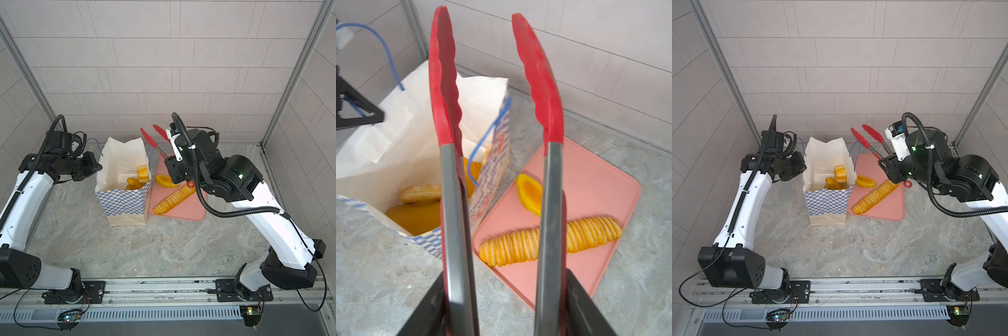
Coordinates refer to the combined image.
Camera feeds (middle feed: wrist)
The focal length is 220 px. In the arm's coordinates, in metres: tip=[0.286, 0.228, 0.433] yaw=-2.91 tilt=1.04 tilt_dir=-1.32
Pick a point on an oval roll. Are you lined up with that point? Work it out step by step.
Oval roll: at (529, 192)
Where the gripper would land if it went straight down: (513, 301)
Error right in the picture ≈ 0.039 m
Error up in the picture ≈ 0.201 m
Picture right, in the arm's axes = (cos(yaw), sin(yaw)) = (cos(-2.91), sin(-2.91)) = (-0.973, -0.230)
Picture up, in the arm's axes = (-sin(yaw), cos(yaw)) = (0.230, -0.973)
Move = error right × picture right + error up × picture up = 0.039 × (-0.973, -0.230) + 0.201 × (0.230, -0.973) = (0.008, -0.205) m
Goal = tip + move = (0.286, 0.228) + (0.008, -0.205) = (0.294, 0.023) m
Distance to move = √(0.008² + (-0.205)²) = 0.205 m
Lined up (within 0.02 m)? 0.205 ≥ 0.02, so no
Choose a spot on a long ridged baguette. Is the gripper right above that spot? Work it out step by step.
Long ridged baguette: at (586, 235)
Where the gripper would land if it went straight down: (513, 301)
Error right in the picture ≈ 0.161 m
Error up in the picture ≈ 0.115 m
Picture right, in the arm's axes = (cos(yaw), sin(yaw)) = (cos(-2.91), sin(-2.91)) = (-0.973, -0.230)
Picture up, in the arm's axes = (-sin(yaw), cos(yaw)) = (0.230, -0.973)
Move = error right × picture right + error up × picture up = 0.161 × (-0.973, -0.230) + 0.115 × (0.230, -0.973) = (-0.130, -0.149) m
Goal = tip + move = (0.286, 0.228) + (-0.130, -0.149) = (0.156, 0.079) m
Distance to move = √((-0.130)² + (-0.149)²) = 0.198 m
Lined up (within 0.02 m)? 0.198 ≥ 0.02, so no
